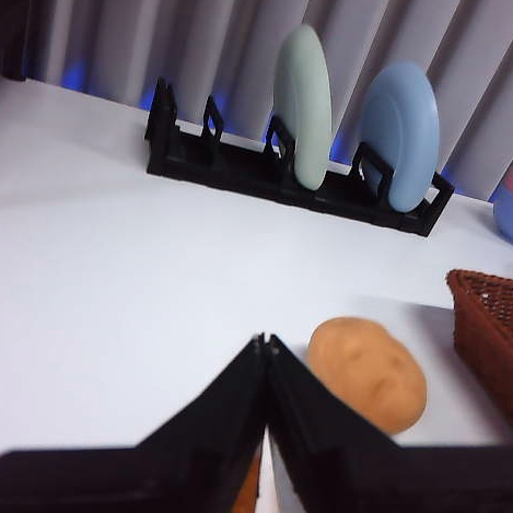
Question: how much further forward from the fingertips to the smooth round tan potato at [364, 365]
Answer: 15.5 cm from the fingertips.

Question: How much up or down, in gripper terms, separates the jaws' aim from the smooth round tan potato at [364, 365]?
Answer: Move 10.7 cm down.

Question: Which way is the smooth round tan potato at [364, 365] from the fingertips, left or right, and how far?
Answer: Best guess: 6.3 cm right.

